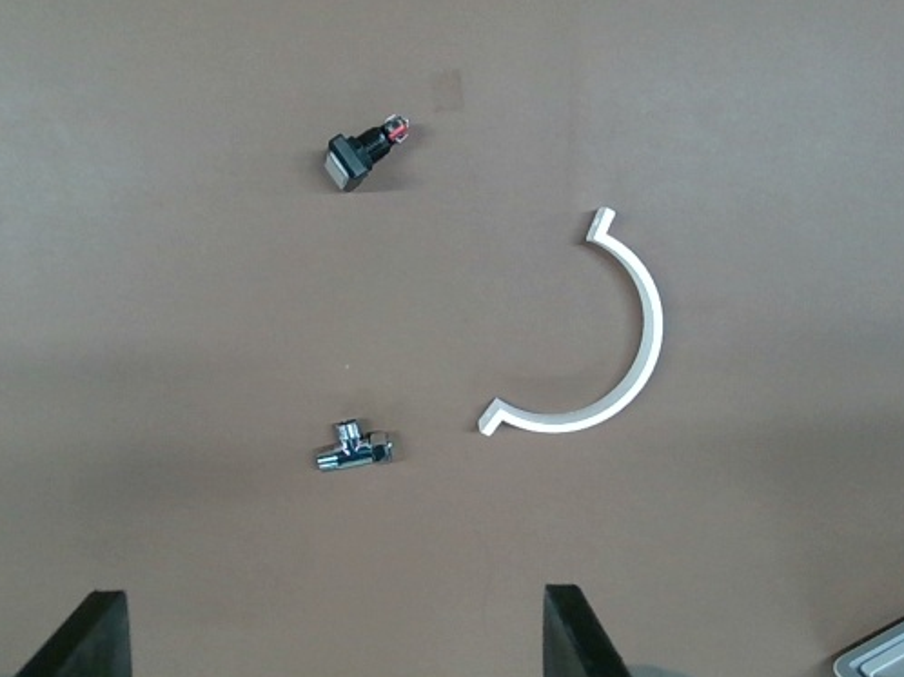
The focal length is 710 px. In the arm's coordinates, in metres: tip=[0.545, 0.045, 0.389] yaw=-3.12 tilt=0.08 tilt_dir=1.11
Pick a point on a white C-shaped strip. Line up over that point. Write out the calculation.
White C-shaped strip: pixel (500, 412)
Where the gripper would land: (388, 338)
Error right in the picture ≈ 0.087 m
Error up in the picture ≈ -0.057 m
Picture right, in the arm's axes = (cos(yaw), sin(yaw)) = (cos(-3.12), sin(-3.12)) = (-1.000, -0.022)
Picture up, in the arm's axes = (-sin(yaw), cos(yaw)) = (0.022, -1.000)
Move = error right * picture right + error up * picture up = 0.087 * (-1.000, -0.022) + (-0.057) * (0.022, -1.000) = (-0.088, 0.055) m
New position = tip + move = (0.545, 0.045) + (-0.088, 0.055) = (0.457, 0.100) m
Length of the move = sqrt((-0.088)^2 + 0.055^2) = 0.104 m
Lined up before the move (within 0.02 m)? 0.104 >= 0.02, so no
